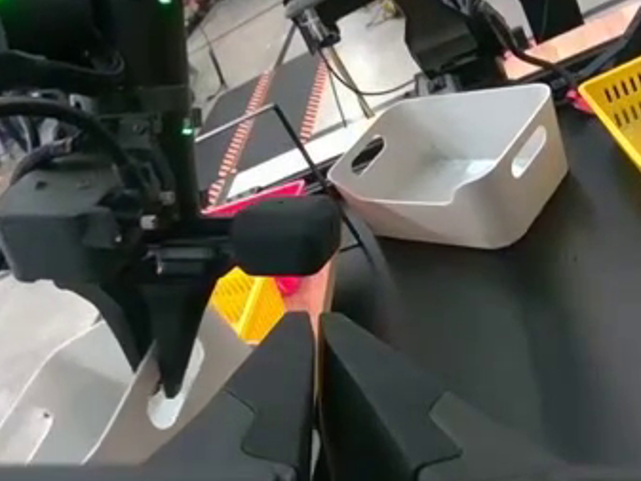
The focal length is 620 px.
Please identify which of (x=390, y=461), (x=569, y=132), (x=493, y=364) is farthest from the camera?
(x=569, y=132)

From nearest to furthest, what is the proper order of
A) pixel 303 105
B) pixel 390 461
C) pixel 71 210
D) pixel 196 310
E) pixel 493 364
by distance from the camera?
pixel 390 461 → pixel 71 210 → pixel 196 310 → pixel 493 364 → pixel 303 105

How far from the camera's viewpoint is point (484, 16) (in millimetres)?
634

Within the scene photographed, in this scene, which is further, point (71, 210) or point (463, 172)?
point (463, 172)

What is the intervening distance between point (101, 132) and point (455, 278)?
37.8cm

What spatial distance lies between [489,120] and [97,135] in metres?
0.475

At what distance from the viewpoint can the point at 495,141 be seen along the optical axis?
647 millimetres

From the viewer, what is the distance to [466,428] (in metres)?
0.067

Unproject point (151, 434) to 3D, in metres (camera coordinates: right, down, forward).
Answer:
(-0.088, 0.101, 0.314)

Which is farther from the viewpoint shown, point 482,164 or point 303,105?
point 303,105

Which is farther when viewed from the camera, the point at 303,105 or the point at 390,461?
the point at 303,105

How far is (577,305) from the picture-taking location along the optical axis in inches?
18.45

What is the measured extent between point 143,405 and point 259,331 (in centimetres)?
18.7

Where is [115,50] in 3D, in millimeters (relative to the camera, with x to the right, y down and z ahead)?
(-91, -85, 264)

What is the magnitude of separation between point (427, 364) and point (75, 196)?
1.092 feet

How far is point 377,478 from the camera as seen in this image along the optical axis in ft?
0.230

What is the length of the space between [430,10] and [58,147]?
0.443 meters

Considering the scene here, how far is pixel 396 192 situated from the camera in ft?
2.271

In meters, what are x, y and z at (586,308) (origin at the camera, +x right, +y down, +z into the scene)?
(0.189, 0.049, 0.462)

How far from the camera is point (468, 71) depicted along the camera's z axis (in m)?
0.673

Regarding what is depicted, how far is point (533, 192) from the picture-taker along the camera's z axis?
21.63 inches

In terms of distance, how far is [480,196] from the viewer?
0.524 meters

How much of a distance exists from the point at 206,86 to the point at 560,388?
14.729 feet
